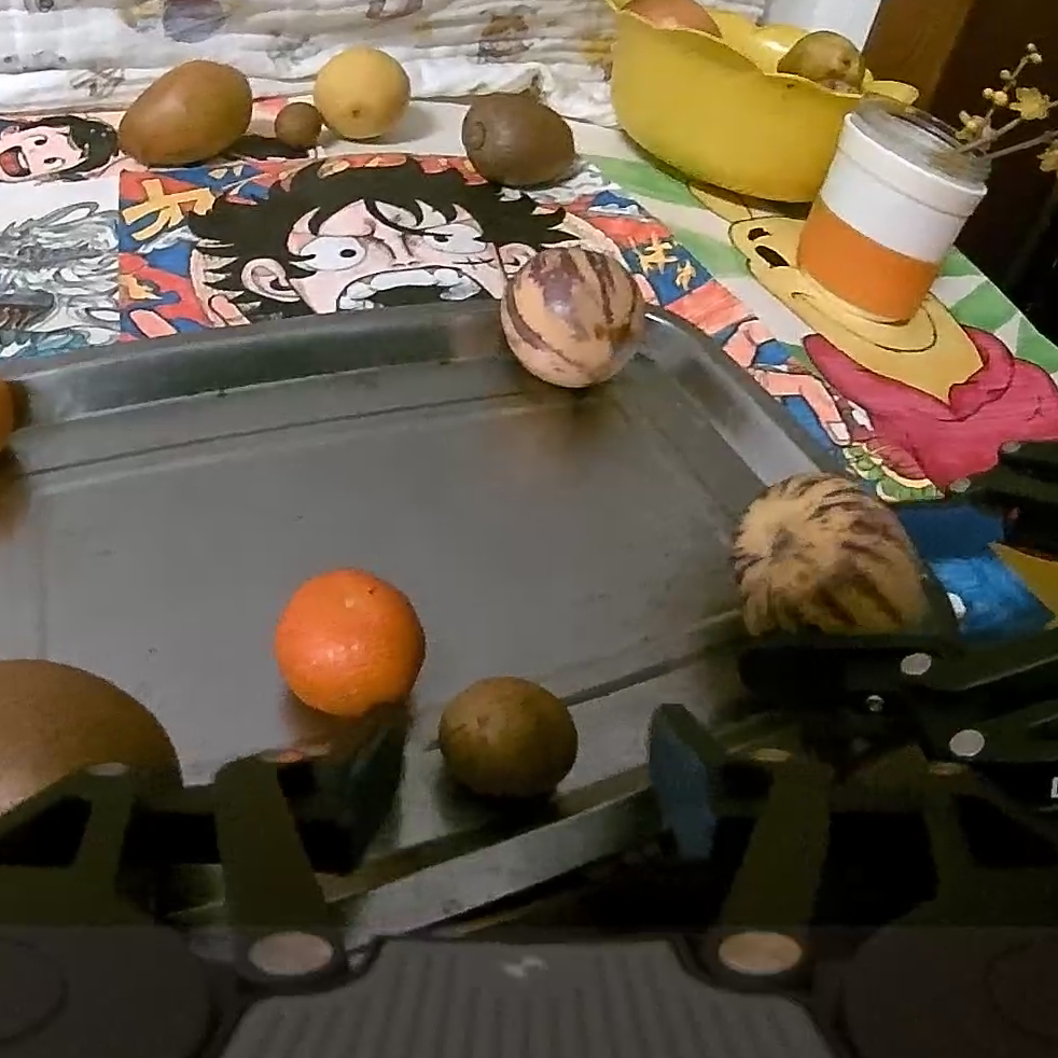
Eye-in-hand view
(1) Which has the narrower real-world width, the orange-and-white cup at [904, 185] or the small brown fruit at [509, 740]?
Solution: the small brown fruit
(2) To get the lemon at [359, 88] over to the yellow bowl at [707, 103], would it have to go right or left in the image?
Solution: right
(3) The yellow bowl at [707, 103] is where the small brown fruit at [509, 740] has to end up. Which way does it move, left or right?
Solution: right
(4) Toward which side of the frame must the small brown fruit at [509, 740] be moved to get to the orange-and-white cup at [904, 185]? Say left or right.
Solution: right
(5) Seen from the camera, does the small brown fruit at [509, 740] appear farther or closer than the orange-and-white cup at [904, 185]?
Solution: closer
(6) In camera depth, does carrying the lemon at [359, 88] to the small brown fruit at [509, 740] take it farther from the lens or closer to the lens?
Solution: closer
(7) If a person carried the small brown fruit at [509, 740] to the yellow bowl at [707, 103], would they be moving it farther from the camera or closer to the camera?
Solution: farther
